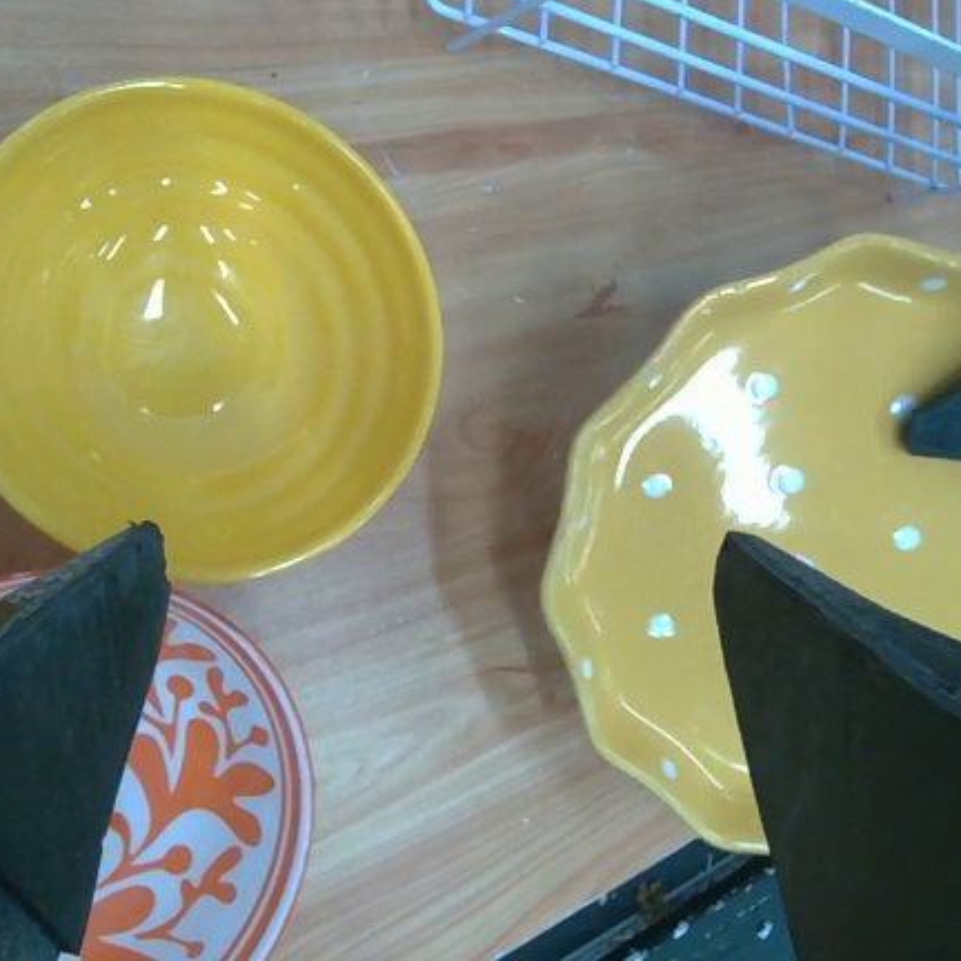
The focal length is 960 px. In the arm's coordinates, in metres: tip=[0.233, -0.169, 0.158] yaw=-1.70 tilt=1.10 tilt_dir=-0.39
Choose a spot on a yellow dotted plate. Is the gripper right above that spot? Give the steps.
Yellow dotted plate: at (741, 439)
Spot straight below the gripper: (258, 558)
Gap right in the image ≈ 0.140 m
Gap up in the image ≈ 0.038 m
Image right, in the arm's axes = (cos(yaw), sin(yaw)) = (cos(-1.70), sin(-1.70)) = (-0.129, -0.992)
Image up, in the arm's axes = (-sin(yaw), cos(yaw)) = (0.992, -0.129)
Move = gap right × image right + gap up × image up = 0.140 × (-0.129, -0.992) + 0.038 × (0.992, -0.129) = (0.020, -0.144) m
Target = tip + move = (0.233, -0.169) + (0.020, -0.144) = (0.253, -0.313) m
Distance to move = √(0.020² + (-0.144)²) = 0.145 m
Lined up (within 0.02 m)? 0.145 ≥ 0.02, so no
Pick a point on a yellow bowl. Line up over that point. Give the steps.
Yellow bowl: at (185, 328)
Spot straight below the gripper: (258, 558)
Gap right in the image ≈ -0.014 m
Gap up in the image ≈ 0.063 m
Image right, in the arm's axes = (cos(yaw), sin(yaw)) = (cos(-1.70), sin(-1.70)) = (-0.129, -0.992)
Image up, in the arm's axes = (-sin(yaw), cos(yaw)) = (0.992, -0.129)
Move = gap right × image right + gap up × image up = -0.014 × (-0.129, -0.992) + 0.063 × (0.992, -0.129) = (0.064, 0.006) m
Target = tip + move = (0.233, -0.169) + (0.064, 0.006) = (0.297, -0.163) m
Distance to move = √(0.064² + 0.006²) = 0.064 m
Lined up before moving (within 0.02 m)? 0.064 ≥ 0.02, so no
